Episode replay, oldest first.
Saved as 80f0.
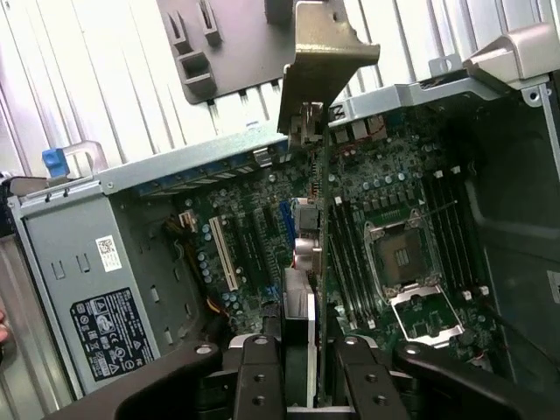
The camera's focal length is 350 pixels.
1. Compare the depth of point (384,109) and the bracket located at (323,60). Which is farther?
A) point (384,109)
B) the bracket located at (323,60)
A)
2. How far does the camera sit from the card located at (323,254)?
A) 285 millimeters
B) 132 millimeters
B)
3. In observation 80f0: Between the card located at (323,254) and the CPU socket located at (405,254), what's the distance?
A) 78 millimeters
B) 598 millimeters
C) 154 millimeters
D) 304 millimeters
D)
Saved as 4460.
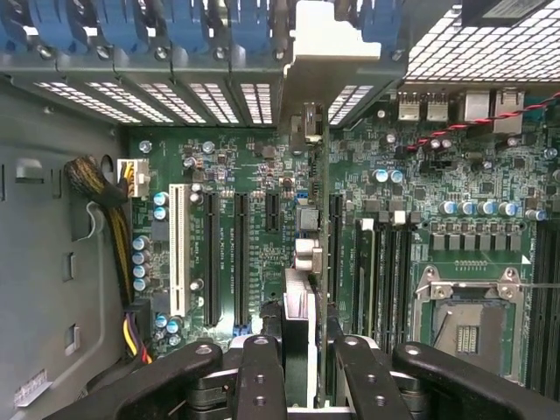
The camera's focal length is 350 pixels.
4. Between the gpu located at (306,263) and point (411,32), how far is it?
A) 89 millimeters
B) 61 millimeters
A)
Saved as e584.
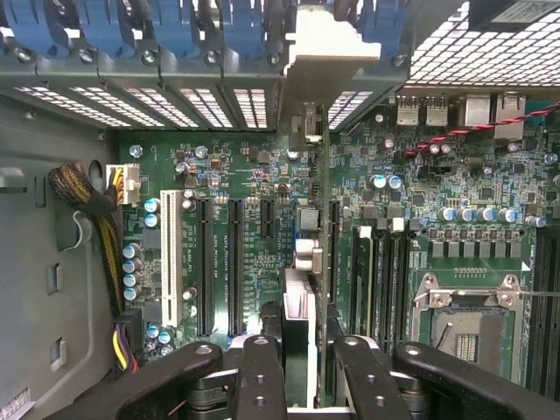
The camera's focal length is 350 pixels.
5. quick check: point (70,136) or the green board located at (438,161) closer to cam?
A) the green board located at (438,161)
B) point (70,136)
B)
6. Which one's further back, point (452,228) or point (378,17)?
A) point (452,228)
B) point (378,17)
A)
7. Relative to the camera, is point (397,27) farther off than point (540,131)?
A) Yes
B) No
B)
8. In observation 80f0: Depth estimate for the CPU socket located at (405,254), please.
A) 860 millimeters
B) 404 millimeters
B)
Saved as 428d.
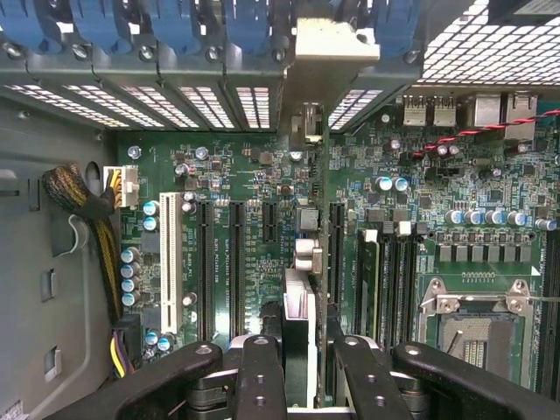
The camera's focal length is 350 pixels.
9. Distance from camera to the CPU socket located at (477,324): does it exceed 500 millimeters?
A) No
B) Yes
A)
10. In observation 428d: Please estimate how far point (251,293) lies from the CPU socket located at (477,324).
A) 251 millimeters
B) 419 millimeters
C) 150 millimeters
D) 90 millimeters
C)
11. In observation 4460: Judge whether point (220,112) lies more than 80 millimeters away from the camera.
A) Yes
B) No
A)
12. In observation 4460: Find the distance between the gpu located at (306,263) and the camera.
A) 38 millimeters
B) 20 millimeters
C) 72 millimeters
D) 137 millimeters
D)
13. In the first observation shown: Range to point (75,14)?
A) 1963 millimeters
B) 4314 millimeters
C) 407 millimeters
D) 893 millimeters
C)
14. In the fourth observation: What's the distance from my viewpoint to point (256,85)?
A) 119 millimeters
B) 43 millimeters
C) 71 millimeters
A)
